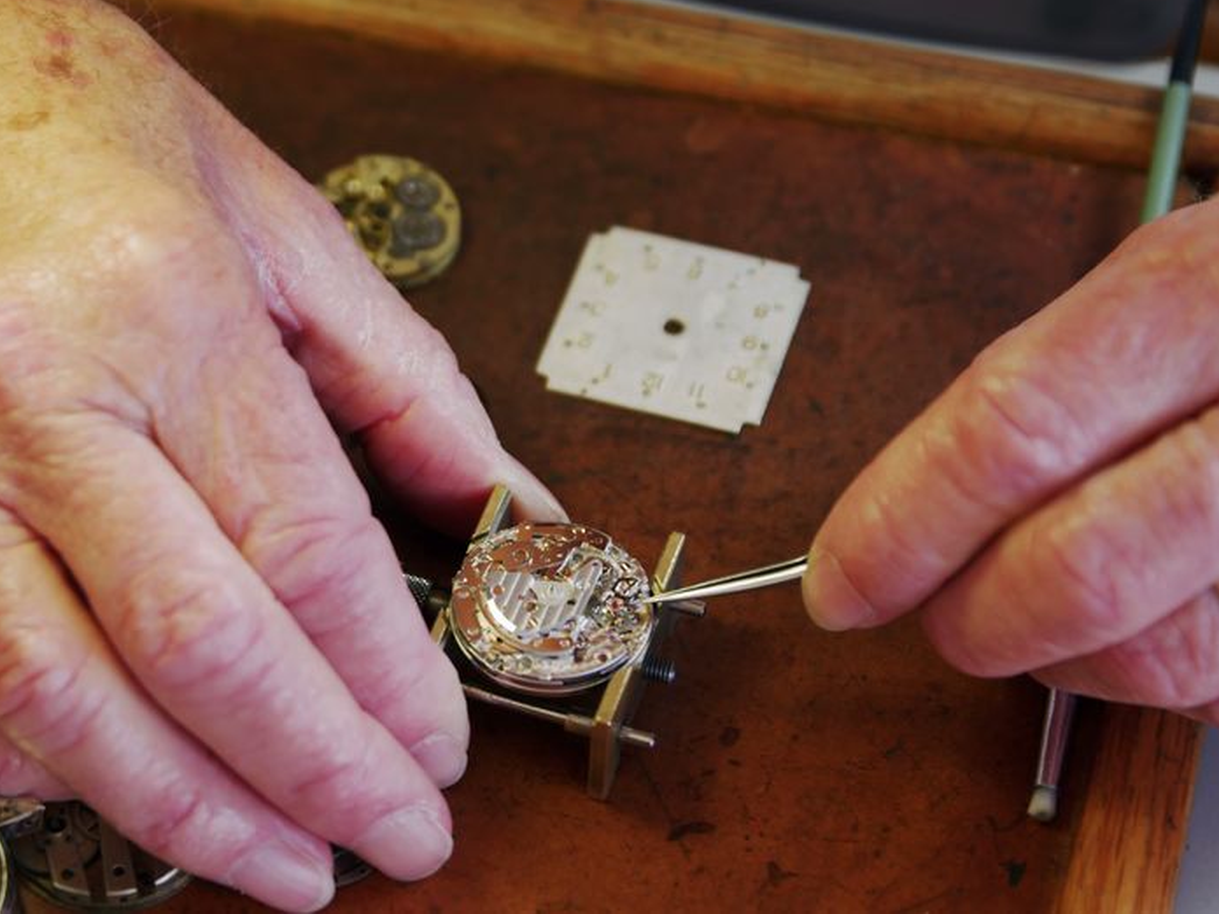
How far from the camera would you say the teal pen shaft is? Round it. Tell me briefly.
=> It's roughly 38 cm from the lens.
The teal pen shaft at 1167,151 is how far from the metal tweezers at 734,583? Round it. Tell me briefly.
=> ~11 cm
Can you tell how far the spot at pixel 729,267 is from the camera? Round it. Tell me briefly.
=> Close to 39 cm.
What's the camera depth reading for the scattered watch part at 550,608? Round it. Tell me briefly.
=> The depth is 33 cm.
